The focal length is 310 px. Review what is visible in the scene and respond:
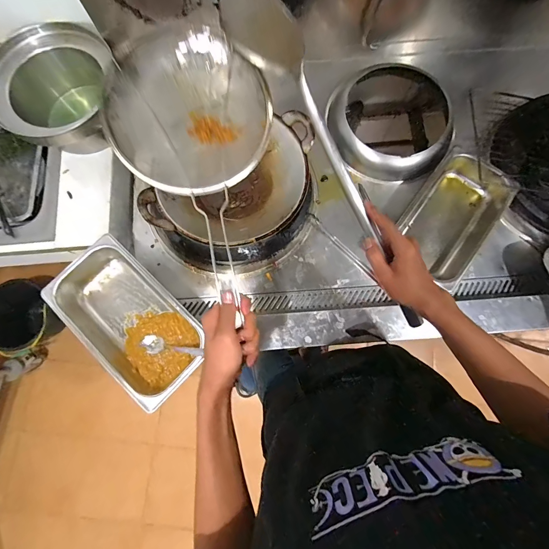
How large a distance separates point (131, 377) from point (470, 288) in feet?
2.517

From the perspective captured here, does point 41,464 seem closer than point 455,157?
No

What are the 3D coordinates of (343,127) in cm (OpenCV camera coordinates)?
(17.1, -36.1, 73.1)

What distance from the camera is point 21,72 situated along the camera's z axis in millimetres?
700

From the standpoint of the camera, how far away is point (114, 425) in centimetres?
141.7

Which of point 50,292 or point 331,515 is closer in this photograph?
point 331,515

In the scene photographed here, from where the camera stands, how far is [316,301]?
2.333 feet

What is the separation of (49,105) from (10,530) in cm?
159.9

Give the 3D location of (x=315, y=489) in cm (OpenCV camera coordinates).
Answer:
(3.2, 16.7, 24.3)

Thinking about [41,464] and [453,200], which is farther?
[41,464]

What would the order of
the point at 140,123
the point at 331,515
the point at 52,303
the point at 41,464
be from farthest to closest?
the point at 41,464 → the point at 52,303 → the point at 140,123 → the point at 331,515

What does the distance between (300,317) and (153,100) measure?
0.475 m

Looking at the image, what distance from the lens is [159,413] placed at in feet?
4.774

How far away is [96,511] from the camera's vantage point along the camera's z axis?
4.393 ft

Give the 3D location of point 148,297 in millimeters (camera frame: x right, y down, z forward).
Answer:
(-271, 48, 666)

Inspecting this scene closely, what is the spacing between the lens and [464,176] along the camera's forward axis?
0.733 meters

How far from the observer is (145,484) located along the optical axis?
1.365m

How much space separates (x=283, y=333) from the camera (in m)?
0.658

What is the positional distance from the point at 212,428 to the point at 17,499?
153.5 centimetres

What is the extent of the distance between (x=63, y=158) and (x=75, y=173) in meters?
0.052

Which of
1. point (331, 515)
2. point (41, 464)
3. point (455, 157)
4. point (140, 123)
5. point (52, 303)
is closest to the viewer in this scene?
point (331, 515)

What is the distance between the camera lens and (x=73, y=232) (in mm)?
810

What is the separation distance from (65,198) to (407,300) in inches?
33.89
